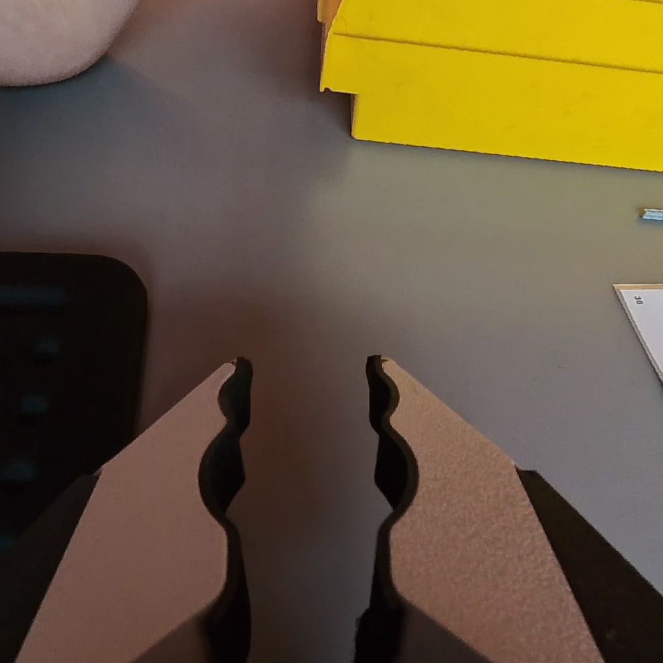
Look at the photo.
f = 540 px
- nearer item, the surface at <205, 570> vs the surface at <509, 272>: surface at <205, 570>
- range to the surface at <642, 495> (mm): 185
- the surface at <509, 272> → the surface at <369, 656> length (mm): 169
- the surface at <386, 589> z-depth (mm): 69
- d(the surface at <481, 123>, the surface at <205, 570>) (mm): 258
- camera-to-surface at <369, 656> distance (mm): 142
